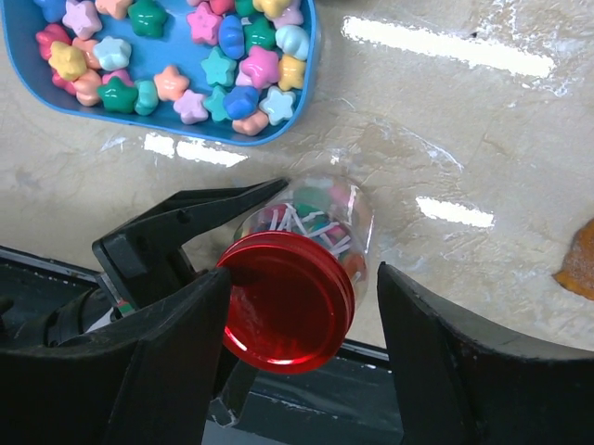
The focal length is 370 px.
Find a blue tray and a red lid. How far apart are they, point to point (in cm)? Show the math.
Blue tray: pixel (176, 50), depth: about 24.1 cm
Red lid: pixel (291, 311), depth: about 15.6 cm
Gap in the image plane: about 17.3 cm
Depth gap = 24.1 - 15.6 = 8.5 cm
Total distance = sqrt(gap in the image plane^2 + depth gap^2) = sqrt(17.3^2 + 8.5^2) = 19.3 cm
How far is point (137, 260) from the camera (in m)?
0.177
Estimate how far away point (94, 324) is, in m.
0.207
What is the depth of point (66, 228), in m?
0.312
